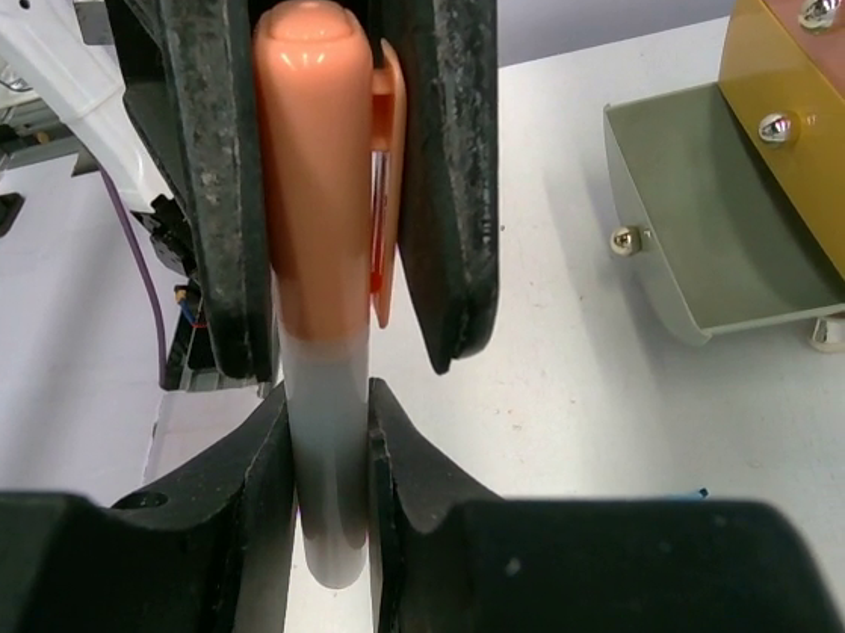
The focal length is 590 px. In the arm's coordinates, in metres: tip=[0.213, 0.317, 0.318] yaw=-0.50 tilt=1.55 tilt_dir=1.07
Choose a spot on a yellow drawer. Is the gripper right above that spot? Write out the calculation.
Yellow drawer: at (770, 77)
Where the gripper would land: (473, 624)
Offset right in the picture ≈ 0.235 m
Offset up in the picture ≈ 0.269 m
Picture right, in the arm's axes = (cos(yaw), sin(yaw)) = (cos(-0.50), sin(-0.50)) = (0.878, -0.479)
Picture up, in the arm's axes = (-sin(yaw), cos(yaw)) = (0.479, 0.878)
Move = offset right × picture right + offset up × picture up = 0.235 × (0.878, -0.479) + 0.269 × (0.479, 0.878) = (0.335, 0.124) m
Goal = tip + move = (0.213, 0.317) + (0.335, 0.124) = (0.548, 0.441) m
Distance to move = √(0.335² + 0.124²) = 0.357 m
Lined up (within 0.02 m)? 0.357 ≥ 0.02, so no
